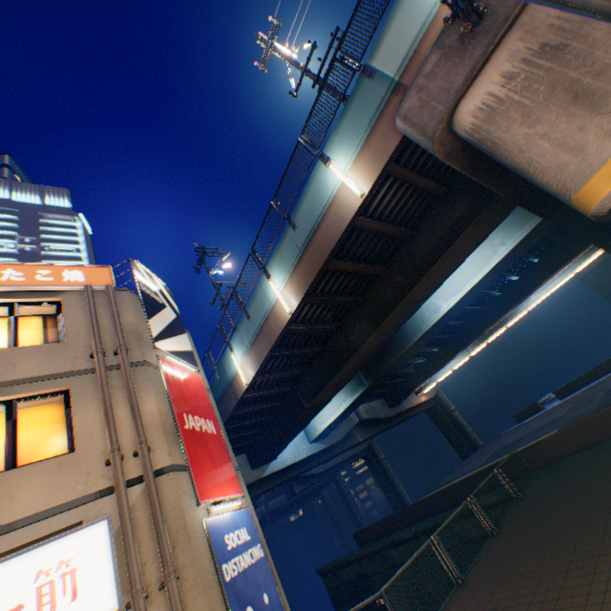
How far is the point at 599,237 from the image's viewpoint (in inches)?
711

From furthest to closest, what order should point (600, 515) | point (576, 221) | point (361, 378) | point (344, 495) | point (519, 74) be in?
1. point (344, 495)
2. point (361, 378)
3. point (576, 221)
4. point (600, 515)
5. point (519, 74)

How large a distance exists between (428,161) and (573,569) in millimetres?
10314

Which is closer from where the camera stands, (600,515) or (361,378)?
(600,515)

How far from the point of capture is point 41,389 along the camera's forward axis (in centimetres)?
705

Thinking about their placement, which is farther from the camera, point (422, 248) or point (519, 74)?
point (422, 248)

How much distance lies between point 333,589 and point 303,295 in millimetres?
24876

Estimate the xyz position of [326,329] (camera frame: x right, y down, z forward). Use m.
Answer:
(0.93, 1.10, 13.81)

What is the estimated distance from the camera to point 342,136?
30.7 ft

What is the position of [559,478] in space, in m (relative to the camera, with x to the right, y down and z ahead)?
(9.06, 6.17, 10.88)

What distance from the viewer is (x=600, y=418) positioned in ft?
37.7

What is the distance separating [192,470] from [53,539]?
2804 mm

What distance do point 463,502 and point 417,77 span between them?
12.4 meters

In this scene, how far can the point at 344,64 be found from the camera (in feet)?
29.6

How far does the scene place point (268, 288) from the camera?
12812mm

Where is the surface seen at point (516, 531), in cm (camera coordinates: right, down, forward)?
(628, 674, 912)

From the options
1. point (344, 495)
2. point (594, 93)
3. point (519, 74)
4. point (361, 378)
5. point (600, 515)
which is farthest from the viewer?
point (344, 495)

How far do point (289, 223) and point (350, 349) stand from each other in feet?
20.8

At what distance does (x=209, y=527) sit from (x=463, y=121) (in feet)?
33.8

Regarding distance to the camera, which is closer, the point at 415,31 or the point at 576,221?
the point at 415,31

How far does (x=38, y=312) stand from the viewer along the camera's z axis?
888cm

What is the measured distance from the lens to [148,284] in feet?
39.1

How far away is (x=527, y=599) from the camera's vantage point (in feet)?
19.8
